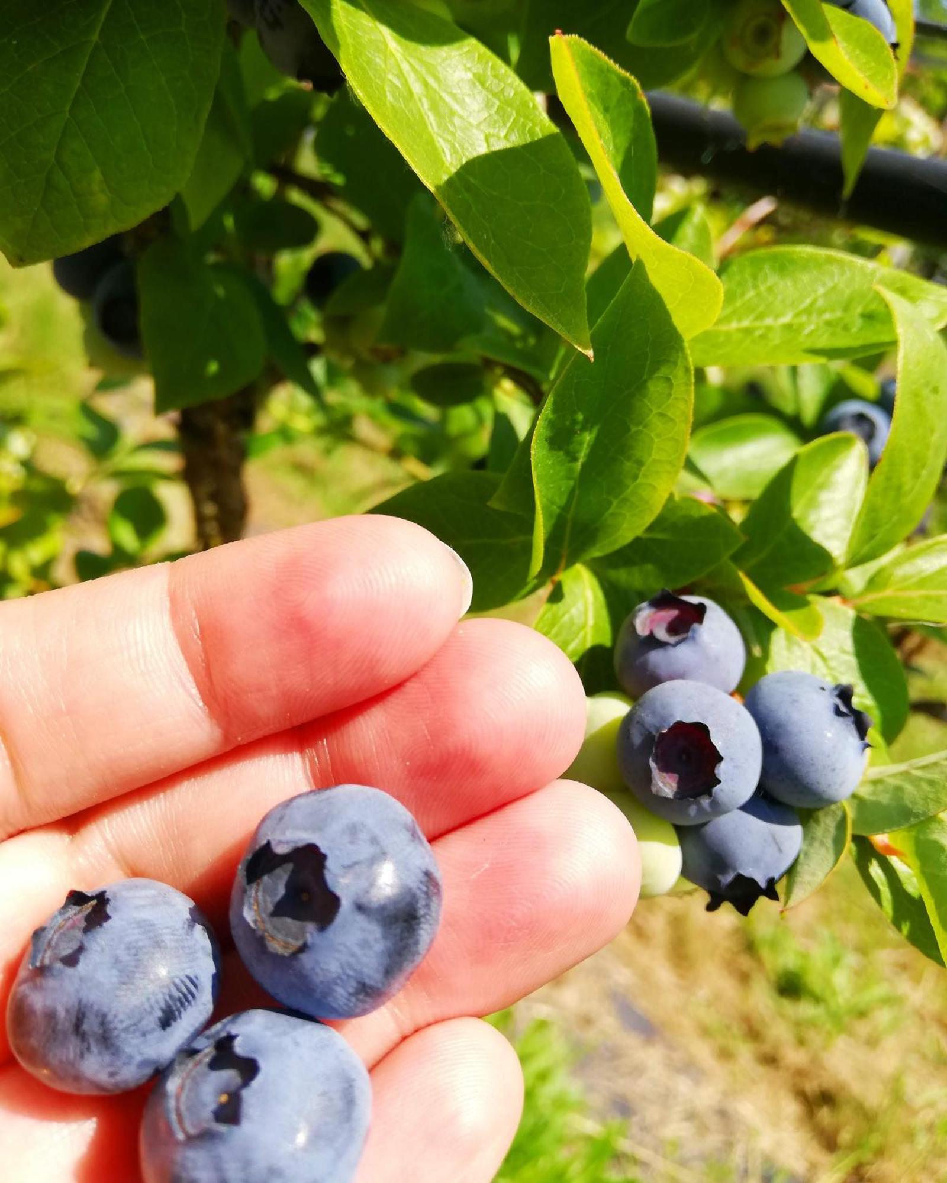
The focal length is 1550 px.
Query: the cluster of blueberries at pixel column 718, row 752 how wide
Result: Approximately 30 mm.
